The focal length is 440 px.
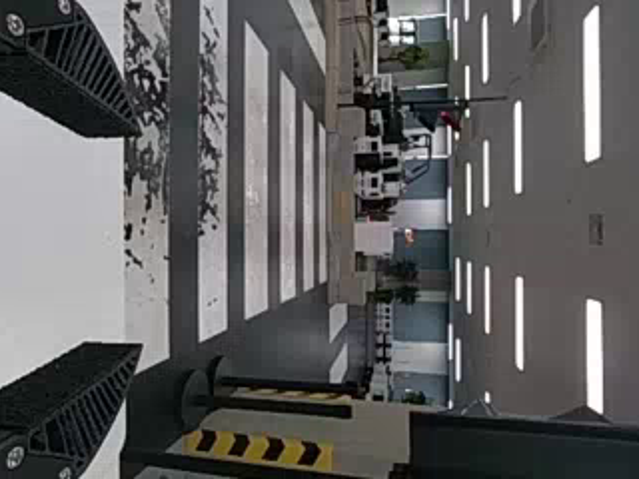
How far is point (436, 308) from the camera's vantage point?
562.08 inches

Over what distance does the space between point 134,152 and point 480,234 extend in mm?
8271

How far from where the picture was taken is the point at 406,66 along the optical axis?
14.51 meters

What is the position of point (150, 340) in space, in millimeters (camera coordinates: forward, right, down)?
(1988, -794, 474)

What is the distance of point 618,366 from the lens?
10.919 ft

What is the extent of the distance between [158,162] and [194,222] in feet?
1.51

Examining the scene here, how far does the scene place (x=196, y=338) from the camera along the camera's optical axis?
244.2cm

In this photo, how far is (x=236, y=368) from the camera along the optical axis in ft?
9.95

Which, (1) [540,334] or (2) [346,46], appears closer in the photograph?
(1) [540,334]

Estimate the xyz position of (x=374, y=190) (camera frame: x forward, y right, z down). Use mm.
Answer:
(9272, 1139, -1038)

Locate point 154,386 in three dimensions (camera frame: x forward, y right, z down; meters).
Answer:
(2.027, -0.791, 0.703)

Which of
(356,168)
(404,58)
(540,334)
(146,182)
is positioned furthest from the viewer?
(404,58)

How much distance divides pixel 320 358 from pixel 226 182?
3.85 m

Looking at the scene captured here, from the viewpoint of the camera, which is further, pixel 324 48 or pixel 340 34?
pixel 340 34

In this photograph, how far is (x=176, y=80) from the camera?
2224 mm

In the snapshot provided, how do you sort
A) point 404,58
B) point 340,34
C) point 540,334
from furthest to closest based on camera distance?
point 404,58 > point 340,34 > point 540,334

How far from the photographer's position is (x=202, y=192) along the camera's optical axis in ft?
8.26

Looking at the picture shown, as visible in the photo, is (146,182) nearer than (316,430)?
Yes

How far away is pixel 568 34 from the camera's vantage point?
170.35 inches

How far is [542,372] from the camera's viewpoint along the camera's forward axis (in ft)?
16.76

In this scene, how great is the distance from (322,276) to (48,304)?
5.71m

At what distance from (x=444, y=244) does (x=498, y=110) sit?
23.574ft

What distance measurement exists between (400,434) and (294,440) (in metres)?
0.58
